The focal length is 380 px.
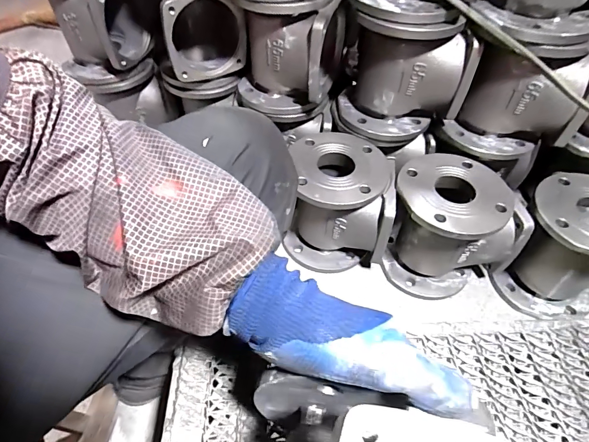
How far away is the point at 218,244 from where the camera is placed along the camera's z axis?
22.1cm

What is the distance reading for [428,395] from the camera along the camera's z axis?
0.709 ft

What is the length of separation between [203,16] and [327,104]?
14.05 inches

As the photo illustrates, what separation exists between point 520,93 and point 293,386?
56.2cm

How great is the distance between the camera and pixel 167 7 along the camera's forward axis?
0.635 meters

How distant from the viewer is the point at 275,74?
0.697 m

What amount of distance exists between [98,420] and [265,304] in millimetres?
467

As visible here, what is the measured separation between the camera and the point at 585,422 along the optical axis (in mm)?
390

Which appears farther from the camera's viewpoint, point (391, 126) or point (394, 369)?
point (391, 126)

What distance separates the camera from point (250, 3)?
0.595 m

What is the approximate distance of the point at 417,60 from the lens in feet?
1.963

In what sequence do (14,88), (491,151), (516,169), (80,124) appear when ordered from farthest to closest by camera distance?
1. (516,169)
2. (491,151)
3. (80,124)
4. (14,88)

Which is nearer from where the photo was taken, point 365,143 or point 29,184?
point 29,184

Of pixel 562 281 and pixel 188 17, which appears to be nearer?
pixel 562 281

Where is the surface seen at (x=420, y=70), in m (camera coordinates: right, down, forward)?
(0.198, -0.237, 0.607)

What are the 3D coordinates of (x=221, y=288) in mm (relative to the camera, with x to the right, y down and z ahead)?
(-42, 39, 221)

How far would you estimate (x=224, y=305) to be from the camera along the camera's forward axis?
0.229 m

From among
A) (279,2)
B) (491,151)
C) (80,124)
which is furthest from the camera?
(491,151)

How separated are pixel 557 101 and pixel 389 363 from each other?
0.553 m

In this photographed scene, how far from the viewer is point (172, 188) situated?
0.251 meters

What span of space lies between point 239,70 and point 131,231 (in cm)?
62.6

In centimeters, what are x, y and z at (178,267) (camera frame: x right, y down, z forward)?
(-6.7, 2.7, 22.2)

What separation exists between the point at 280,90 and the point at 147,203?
1.804 ft
